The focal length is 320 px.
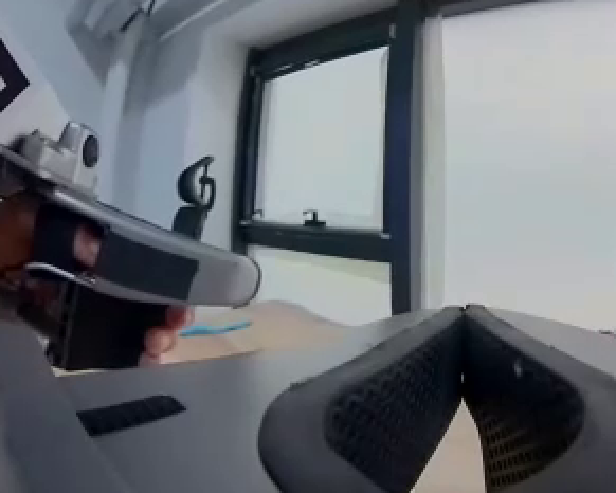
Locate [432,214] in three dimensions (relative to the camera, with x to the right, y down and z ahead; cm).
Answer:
(40.4, -9.5, 101.6)

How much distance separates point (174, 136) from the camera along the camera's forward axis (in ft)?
5.075

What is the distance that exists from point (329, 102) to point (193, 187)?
23.65 inches

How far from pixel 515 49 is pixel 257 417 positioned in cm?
109.7

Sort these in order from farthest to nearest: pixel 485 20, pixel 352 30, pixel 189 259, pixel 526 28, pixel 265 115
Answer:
pixel 265 115, pixel 352 30, pixel 485 20, pixel 526 28, pixel 189 259

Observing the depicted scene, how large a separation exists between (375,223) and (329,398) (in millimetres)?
1128

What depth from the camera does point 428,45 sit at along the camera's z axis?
2.951 ft

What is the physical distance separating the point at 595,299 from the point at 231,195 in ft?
5.110

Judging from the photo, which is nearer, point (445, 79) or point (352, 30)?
point (445, 79)

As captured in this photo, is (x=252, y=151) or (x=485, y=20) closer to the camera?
(x=485, y=20)

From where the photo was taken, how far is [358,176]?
1.190m

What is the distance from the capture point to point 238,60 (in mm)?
1488

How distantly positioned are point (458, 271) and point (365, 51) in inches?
35.28

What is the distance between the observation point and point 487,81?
2.623 feet

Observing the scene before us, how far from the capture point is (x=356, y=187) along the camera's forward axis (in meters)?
1.206

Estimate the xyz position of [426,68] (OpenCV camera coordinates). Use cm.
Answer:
(36.4, -60.0, 92.2)

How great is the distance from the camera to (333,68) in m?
1.207

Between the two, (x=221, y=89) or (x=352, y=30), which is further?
(x=221, y=89)

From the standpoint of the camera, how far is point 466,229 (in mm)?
939

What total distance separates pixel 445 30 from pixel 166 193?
56.76 inches

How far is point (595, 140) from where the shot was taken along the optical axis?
592mm

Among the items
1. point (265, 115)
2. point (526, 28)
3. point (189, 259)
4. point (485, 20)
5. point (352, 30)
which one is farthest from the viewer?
point (265, 115)

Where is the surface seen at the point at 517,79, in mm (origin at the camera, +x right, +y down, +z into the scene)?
(606, -501, 727)
